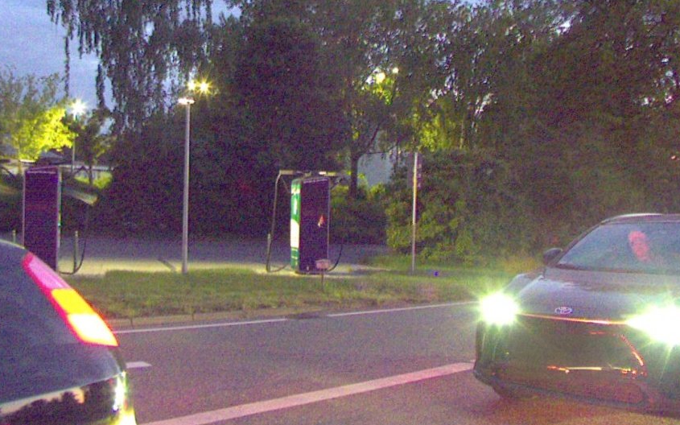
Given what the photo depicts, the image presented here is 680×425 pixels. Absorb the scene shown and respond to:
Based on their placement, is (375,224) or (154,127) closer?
(154,127)

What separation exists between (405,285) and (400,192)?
767 centimetres

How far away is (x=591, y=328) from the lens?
6.00 meters

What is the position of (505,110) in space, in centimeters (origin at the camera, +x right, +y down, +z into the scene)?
(1085, -658, 5645)

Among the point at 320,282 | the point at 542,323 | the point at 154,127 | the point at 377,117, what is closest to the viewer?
the point at 542,323

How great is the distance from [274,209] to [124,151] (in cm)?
750

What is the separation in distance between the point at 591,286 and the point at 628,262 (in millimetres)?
2019

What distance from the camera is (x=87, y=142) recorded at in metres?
54.0

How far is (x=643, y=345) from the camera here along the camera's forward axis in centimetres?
584

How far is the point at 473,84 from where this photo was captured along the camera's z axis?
184 feet

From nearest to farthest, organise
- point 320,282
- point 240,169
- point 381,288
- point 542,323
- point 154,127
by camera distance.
point 542,323 → point 320,282 → point 381,288 → point 154,127 → point 240,169

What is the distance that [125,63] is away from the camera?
3362 cm

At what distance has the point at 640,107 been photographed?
3526cm

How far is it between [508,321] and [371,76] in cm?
3898

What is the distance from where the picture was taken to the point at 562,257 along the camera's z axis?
7721mm

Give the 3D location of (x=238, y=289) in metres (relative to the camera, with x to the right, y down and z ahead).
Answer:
(-1.93, 1.40, 15.00)

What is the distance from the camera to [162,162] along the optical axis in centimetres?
3490

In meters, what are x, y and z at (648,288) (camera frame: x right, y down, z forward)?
(2.20, 0.53, 6.29)

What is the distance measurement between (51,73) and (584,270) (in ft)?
222

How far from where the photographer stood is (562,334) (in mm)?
6142

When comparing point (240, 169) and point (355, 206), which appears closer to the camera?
point (240, 169)

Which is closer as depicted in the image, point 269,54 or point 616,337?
point 616,337

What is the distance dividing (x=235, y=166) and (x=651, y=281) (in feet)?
99.4
